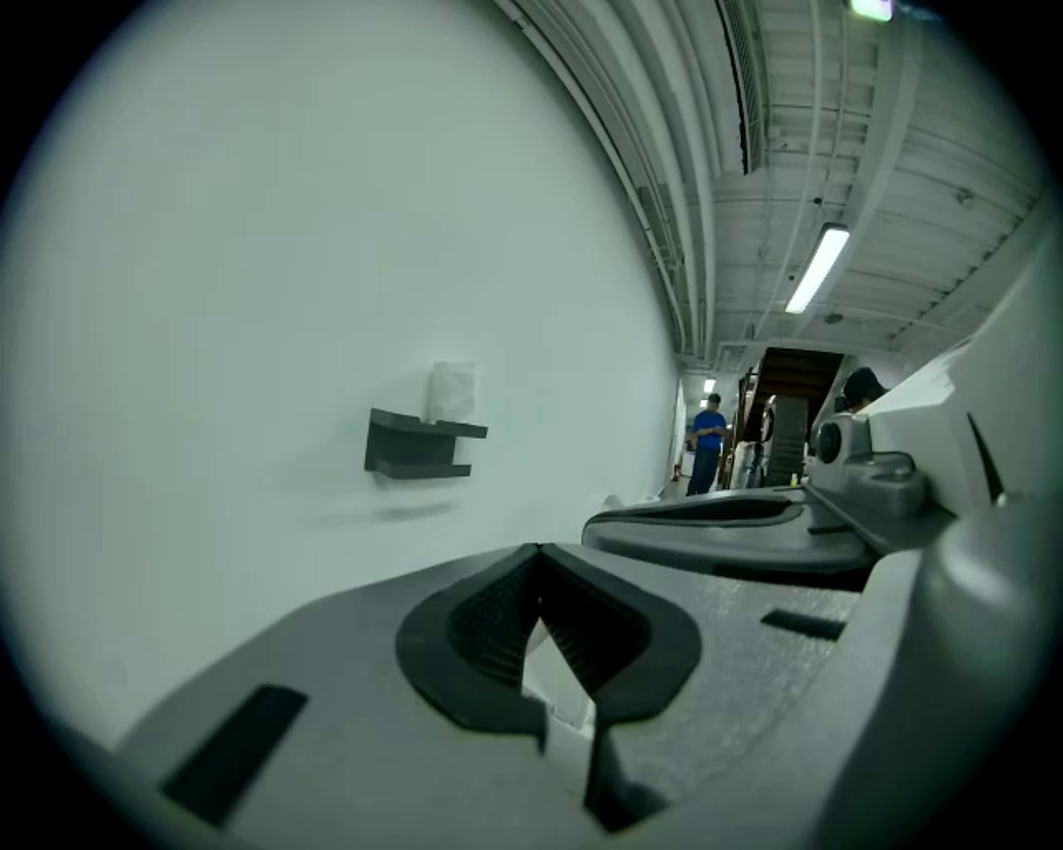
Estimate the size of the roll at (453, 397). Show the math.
Physical size: about 9.2 cm
Edges: (452, 420), (455, 362)
Apparent size = sqrt((455 - 452)^2 + (420 - 362)^2) = 58 px
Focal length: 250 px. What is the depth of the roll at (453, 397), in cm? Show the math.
Depth = focal length * physical size / apparent size = 250 * 9.2 / 58 = 39.7 cm
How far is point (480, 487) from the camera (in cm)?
56.7
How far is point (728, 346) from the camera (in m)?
2.995
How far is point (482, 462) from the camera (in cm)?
56.6
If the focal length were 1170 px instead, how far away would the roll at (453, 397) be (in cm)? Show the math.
Depth = focal length * physical size / apparent size = 1170 * 9.2 / 58 = 185.6 cm
